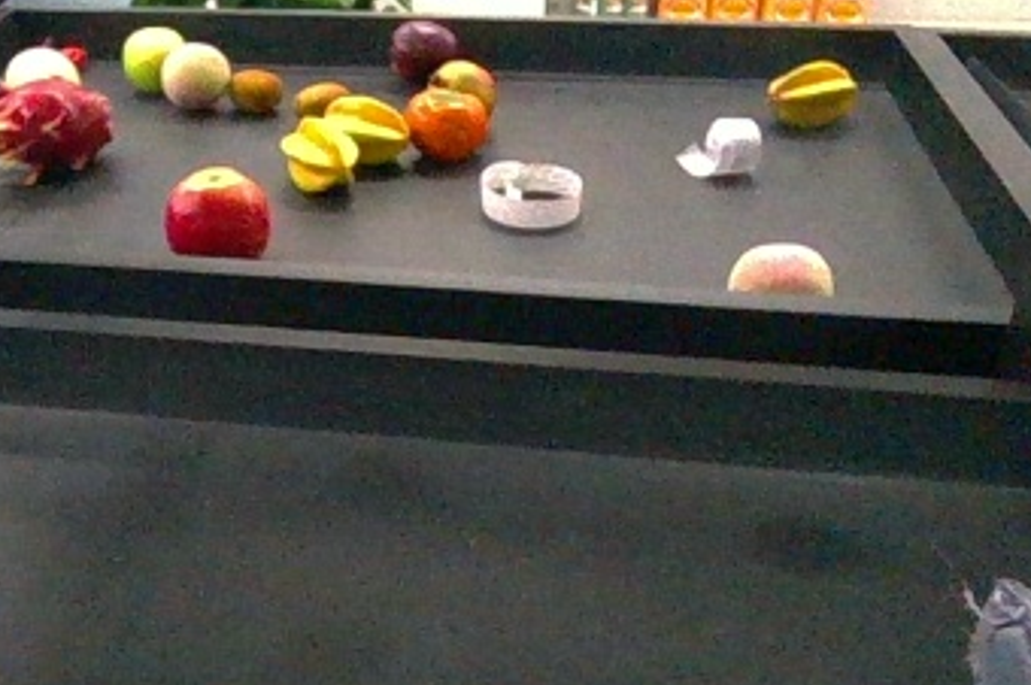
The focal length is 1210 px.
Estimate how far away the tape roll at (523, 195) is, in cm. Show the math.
Actual size ~ 9.1 cm
Edges: (483, 195), (580, 195)
Apparent size = 580 - 483 = 97 px
Depth = focal length * actual size / apparent size = 1210 * 9.1 / 97 = 113.5 cm
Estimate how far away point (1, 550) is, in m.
0.749
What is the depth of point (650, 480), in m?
0.792
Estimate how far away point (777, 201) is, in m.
1.153
